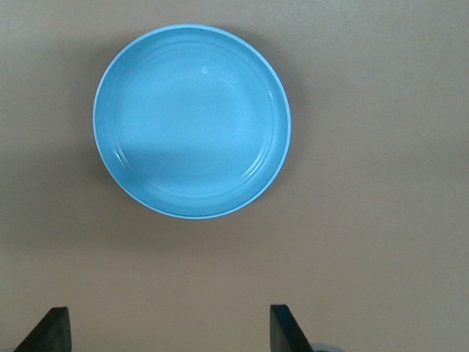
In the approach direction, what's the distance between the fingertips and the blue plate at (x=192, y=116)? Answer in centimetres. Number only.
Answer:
20.0
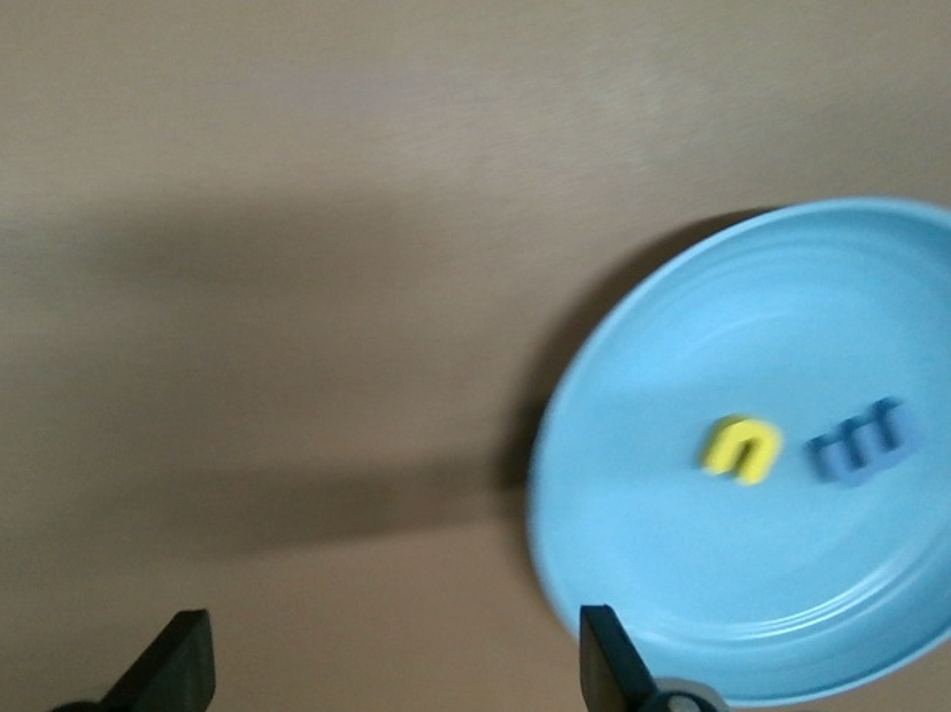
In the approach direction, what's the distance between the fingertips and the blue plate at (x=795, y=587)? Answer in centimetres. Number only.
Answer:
8.8
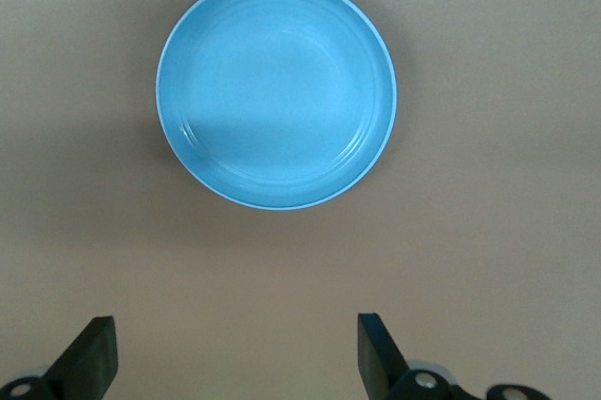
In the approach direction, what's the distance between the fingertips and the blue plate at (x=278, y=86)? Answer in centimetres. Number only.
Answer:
19.9
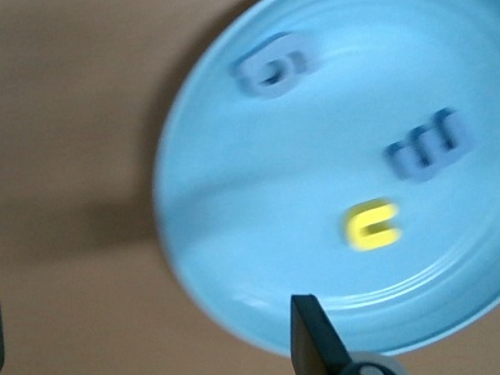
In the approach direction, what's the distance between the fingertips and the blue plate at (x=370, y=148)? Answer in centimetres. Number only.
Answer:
7.7
